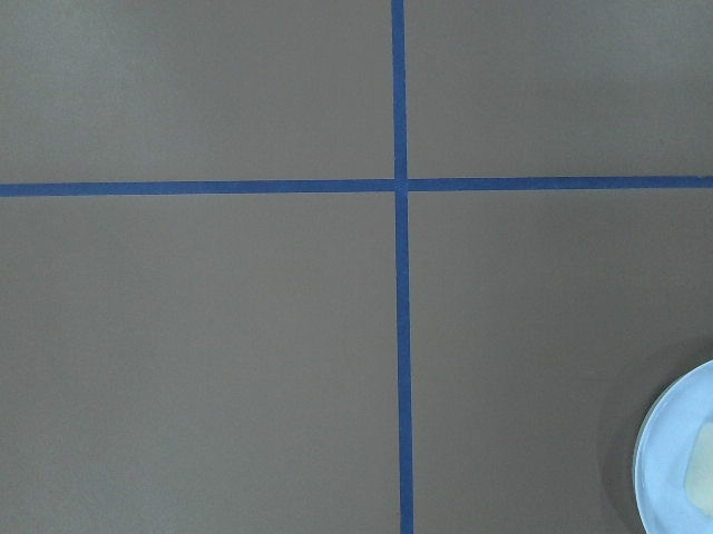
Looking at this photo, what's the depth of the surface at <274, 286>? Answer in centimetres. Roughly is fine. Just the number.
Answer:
41
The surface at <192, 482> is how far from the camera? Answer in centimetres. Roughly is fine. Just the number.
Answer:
40
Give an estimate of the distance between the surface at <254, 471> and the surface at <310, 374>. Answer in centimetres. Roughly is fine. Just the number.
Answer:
9
